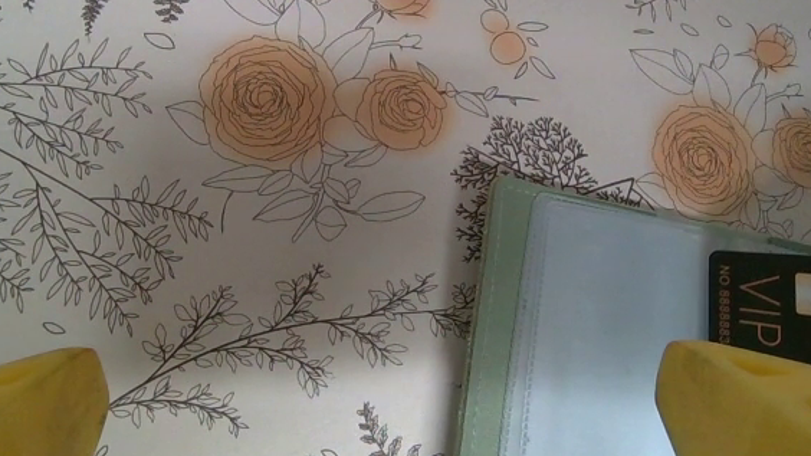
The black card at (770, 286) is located 5 inches from the end effector's fingertips.
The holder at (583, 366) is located 4 inches from the end effector's fingertips.
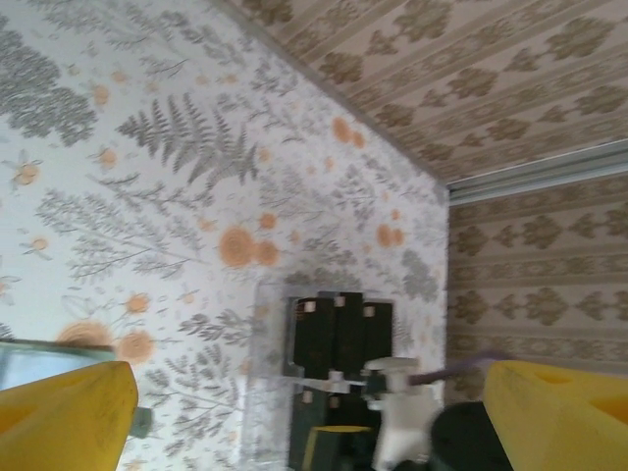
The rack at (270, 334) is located 14 inches from the end effector's fingertips.
